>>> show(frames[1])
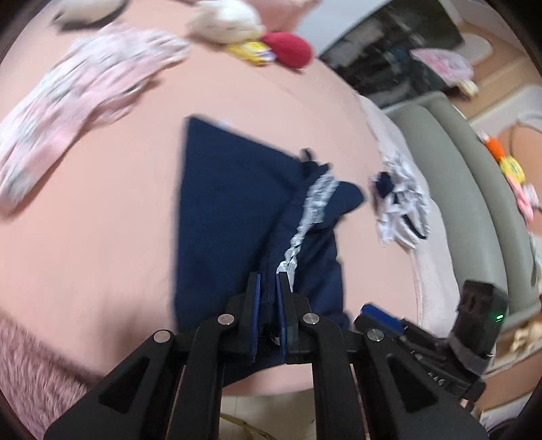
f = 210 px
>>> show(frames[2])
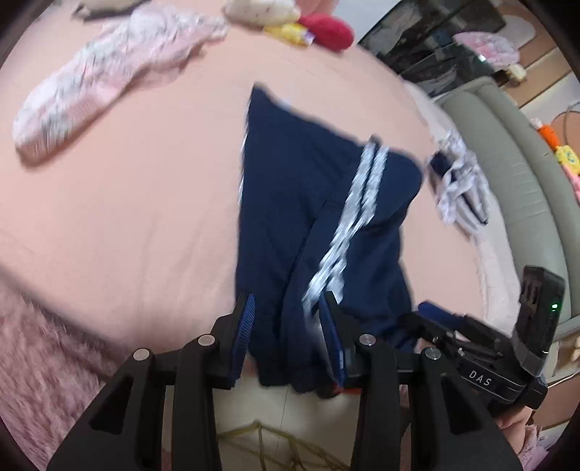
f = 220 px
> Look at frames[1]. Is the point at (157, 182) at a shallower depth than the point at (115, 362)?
no
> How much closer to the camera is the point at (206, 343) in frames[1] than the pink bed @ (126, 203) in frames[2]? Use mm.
54
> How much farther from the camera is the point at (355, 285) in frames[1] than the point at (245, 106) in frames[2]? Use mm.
106
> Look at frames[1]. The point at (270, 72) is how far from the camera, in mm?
442
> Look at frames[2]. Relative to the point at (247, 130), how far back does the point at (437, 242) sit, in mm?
127
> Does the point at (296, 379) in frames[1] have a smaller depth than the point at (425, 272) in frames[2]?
yes
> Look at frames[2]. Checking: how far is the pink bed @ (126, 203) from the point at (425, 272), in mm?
335
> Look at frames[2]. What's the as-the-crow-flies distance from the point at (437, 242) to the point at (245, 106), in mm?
348
